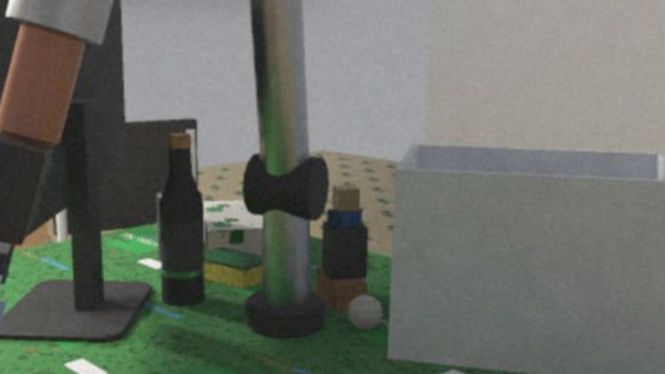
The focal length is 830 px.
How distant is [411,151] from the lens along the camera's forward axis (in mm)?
1042

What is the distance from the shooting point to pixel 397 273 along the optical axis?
0.937 m

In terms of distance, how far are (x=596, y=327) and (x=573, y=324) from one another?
2.3 cm

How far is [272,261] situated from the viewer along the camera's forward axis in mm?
1010

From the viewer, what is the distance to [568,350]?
920mm

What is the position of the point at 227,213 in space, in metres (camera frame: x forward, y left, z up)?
(1.411, 0.180, -0.045)

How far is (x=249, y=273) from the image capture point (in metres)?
1.190

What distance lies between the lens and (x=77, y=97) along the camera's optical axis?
1056mm

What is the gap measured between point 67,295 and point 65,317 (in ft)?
0.292

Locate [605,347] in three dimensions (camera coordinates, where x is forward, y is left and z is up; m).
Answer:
(0.912, -0.287, -0.171)

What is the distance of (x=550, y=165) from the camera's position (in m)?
1.076

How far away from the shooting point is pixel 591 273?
90.0 cm

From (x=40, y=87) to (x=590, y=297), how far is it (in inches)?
25.04

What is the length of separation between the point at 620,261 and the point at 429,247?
0.193m

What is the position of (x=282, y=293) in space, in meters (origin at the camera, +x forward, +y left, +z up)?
(1.014, 0.061, -0.131)

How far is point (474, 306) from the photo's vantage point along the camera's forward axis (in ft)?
3.048
